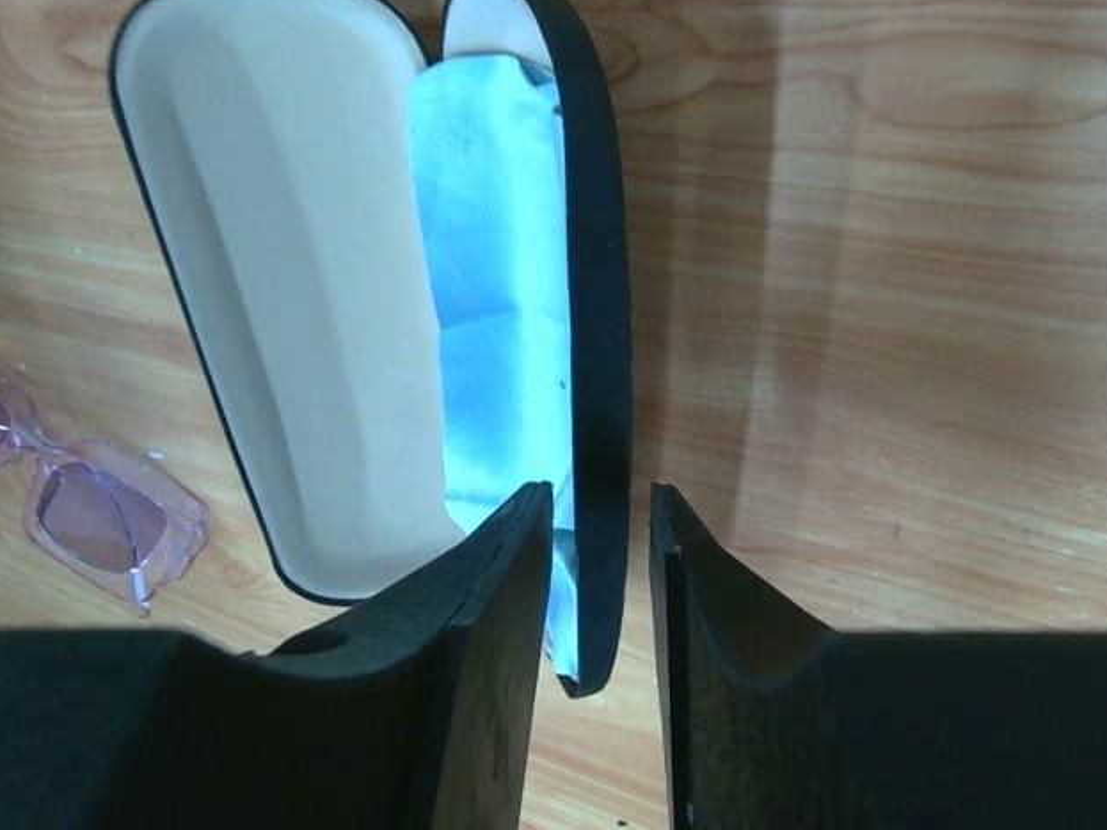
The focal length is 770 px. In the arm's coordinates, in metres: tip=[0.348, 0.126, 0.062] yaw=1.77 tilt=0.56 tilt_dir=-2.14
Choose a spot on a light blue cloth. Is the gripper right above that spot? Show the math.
Light blue cloth: at (482, 109)
Going straight down, the gripper lands at: (598, 499)
Error right in the picture ≈ -0.032 m
Error up in the picture ≈ 0.069 m
Picture right, in the arm's axes = (cos(yaw), sin(yaw)) = (cos(1.77), sin(1.77)) = (-0.198, 0.980)
Picture up, in the arm's axes = (-sin(yaw), cos(yaw)) = (-0.980, -0.198)
Move = error right × picture right + error up × picture up = -0.032 × (-0.198, 0.980) + 0.069 × (-0.980, -0.198) = (-0.061, -0.045) m
Target = tip + move = (0.348, 0.126) + (-0.061, -0.045) = (0.287, 0.081) m
Distance to move = √((-0.061)² + (-0.045)²) = 0.076 m
Lined up (within 0.02 m)? 0.076 ≥ 0.02, so no
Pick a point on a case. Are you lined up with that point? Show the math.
Case: at (382, 189)
Going straight down, the gripper lands at: (598, 499)
Error right in the picture ≈ -0.066 m
Error up in the picture ≈ 0.049 m
Picture right, in the arm's axes = (cos(yaw), sin(yaw)) = (cos(1.77), sin(1.77)) = (-0.198, 0.980)
Picture up, in the arm's axes = (-sin(yaw), cos(yaw)) = (-0.980, -0.198)
Move = error right × picture right + error up × picture up = -0.066 × (-0.198, 0.980) + 0.049 × (-0.980, -0.198) = (-0.035, -0.074) m
Target = tip + move = (0.348, 0.126) + (-0.035, -0.074) = (0.313, 0.052) m
Distance to move = √((-0.035)² + (-0.074)²) = 0.082 m
Lined up (within 0.02 m)? 0.082 ≥ 0.02, so no
